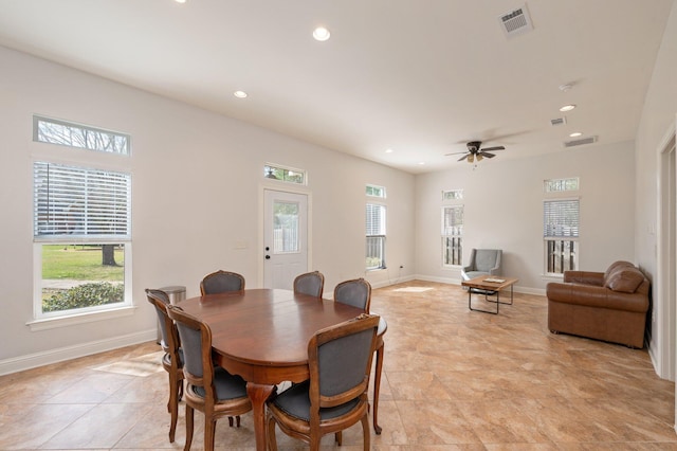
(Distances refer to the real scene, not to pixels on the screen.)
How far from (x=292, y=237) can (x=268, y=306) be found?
2.96 meters

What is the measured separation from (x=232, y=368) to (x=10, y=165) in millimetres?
3102

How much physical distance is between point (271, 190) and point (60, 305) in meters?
2.89

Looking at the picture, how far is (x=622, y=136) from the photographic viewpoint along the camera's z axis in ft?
17.0

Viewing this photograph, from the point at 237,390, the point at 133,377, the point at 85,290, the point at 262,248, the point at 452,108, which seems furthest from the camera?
the point at 262,248

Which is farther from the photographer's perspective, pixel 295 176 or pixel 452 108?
pixel 295 176

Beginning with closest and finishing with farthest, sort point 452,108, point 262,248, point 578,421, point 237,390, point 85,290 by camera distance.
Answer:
1. point 237,390
2. point 578,421
3. point 85,290
4. point 452,108
5. point 262,248

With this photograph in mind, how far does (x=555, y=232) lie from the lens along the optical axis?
6195 millimetres

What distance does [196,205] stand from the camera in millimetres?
4008

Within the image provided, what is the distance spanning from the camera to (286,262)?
16.8 ft

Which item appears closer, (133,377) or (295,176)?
(133,377)

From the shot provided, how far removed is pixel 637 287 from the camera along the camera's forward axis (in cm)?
335

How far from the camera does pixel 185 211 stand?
3906mm

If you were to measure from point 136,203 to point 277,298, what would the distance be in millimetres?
2205

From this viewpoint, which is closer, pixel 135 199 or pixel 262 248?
pixel 135 199

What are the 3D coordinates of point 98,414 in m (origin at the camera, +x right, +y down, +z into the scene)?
(-1.75, 1.38, 2.20)

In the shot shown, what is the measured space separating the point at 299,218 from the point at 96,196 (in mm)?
2867

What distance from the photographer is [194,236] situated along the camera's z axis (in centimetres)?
399

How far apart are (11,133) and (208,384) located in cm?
317

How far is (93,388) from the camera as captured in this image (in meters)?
2.55

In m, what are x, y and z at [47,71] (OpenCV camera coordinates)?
(-2.88, -1.52, 2.97)

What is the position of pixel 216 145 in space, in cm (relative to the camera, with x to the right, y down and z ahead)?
(-172, -113, 424)

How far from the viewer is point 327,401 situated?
4.67 feet
